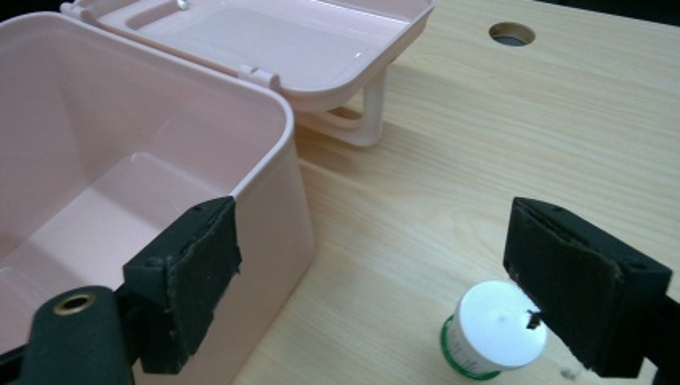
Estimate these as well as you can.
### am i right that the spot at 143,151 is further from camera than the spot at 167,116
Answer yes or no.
Yes

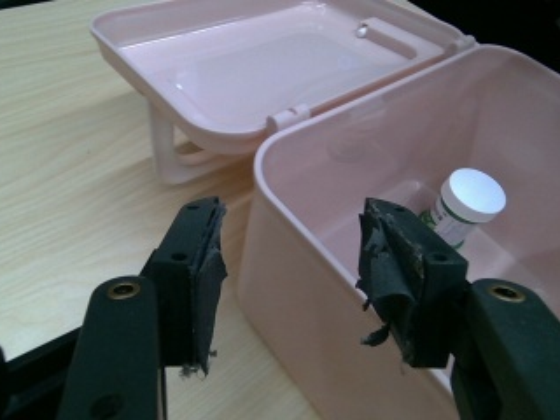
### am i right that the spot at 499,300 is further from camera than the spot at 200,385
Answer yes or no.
No

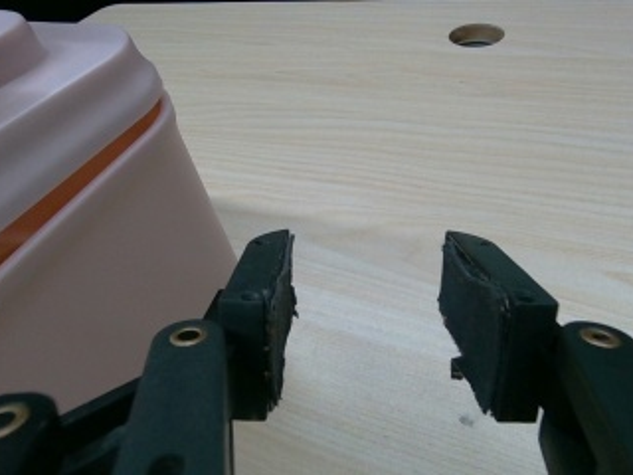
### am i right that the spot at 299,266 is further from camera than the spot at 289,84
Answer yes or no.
No

